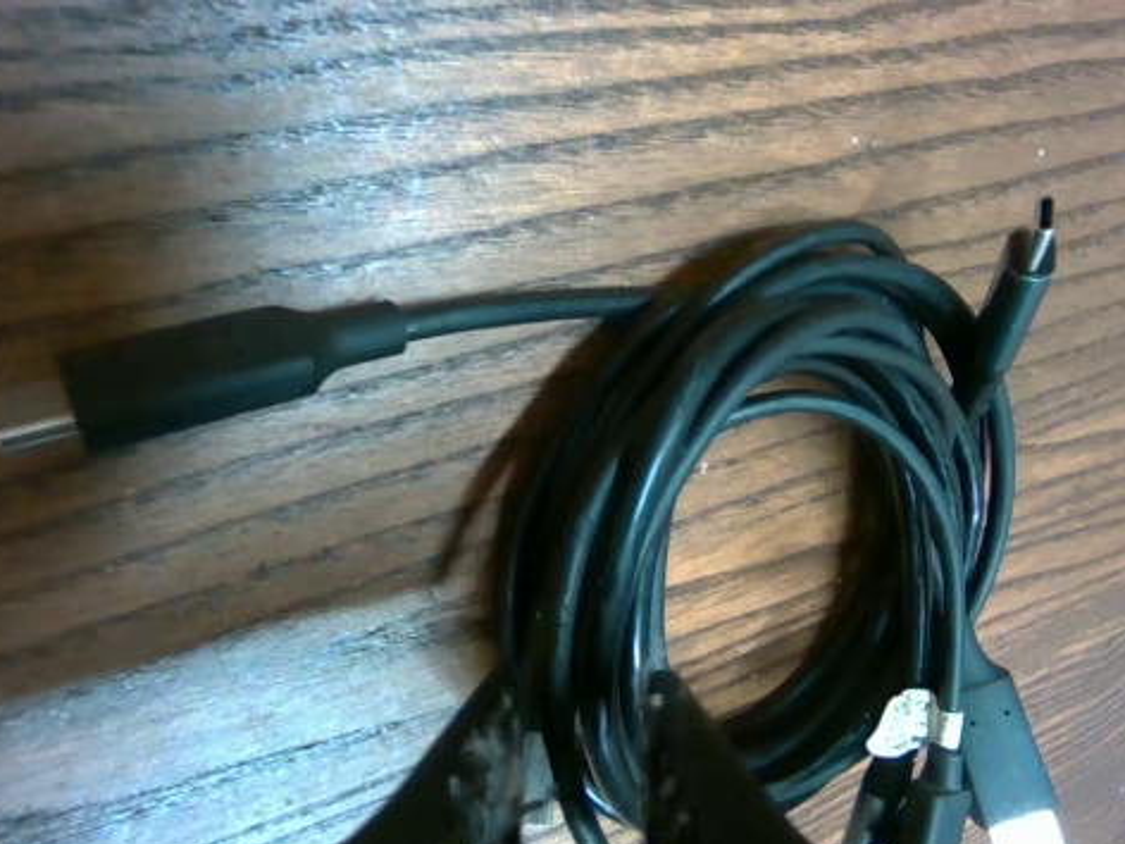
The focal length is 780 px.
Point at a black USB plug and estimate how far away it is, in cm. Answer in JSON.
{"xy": [144, 392], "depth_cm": 7.8}
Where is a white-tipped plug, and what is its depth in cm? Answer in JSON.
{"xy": [1023, 809], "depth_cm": 13.2}
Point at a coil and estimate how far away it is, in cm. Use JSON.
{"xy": [787, 478], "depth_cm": 14.2}
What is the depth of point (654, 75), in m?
0.109
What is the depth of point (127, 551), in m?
0.090
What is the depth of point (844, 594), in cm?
15.8
